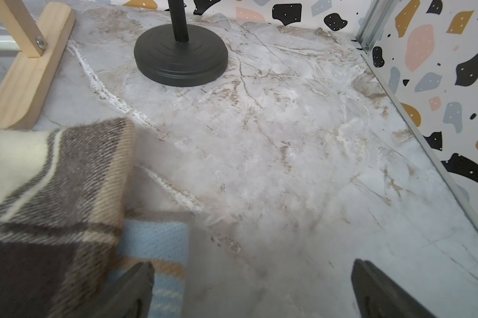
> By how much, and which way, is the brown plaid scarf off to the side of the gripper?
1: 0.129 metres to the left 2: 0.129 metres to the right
1: 0.129 metres to the left
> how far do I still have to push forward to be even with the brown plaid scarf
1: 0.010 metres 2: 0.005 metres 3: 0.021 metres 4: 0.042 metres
4: 0.042 metres
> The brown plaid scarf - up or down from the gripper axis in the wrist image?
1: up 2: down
1: up
